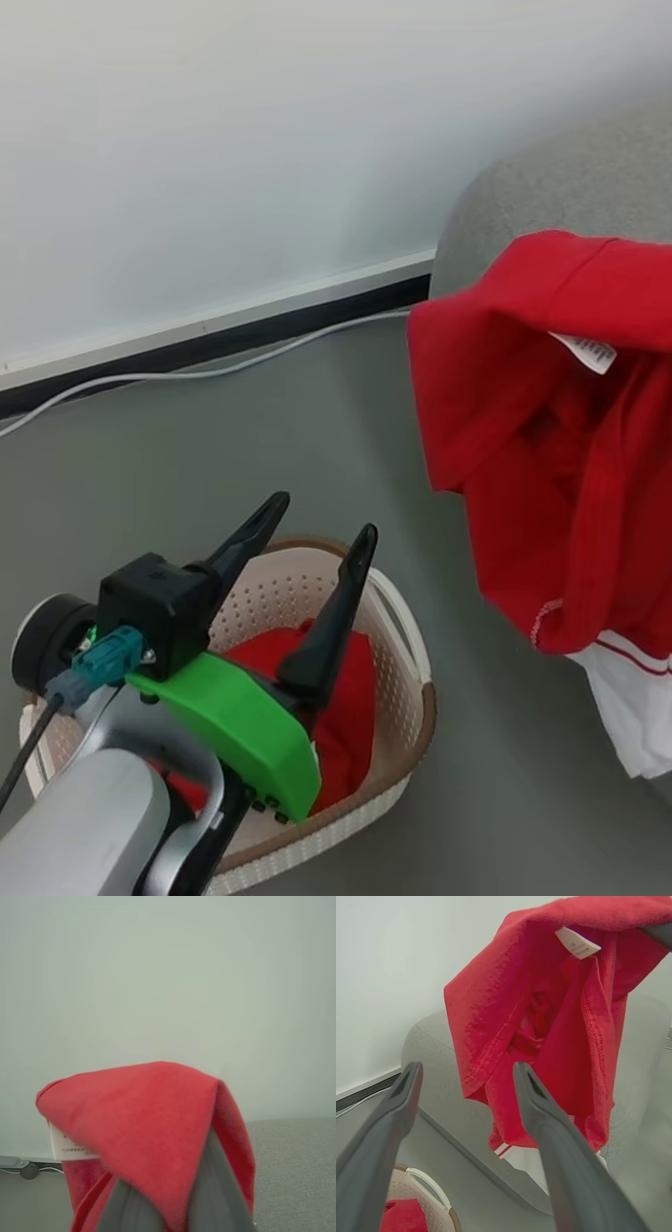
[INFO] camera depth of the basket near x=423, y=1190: 39.0 cm
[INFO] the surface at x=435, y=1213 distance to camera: 38.9 cm
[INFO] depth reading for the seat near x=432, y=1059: 47.9 cm
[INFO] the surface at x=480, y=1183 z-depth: 54.8 cm
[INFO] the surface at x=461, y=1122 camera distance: 47.7 cm
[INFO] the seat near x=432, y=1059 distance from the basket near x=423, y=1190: 25.3 cm
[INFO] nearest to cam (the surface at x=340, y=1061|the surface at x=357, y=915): the surface at x=357, y=915
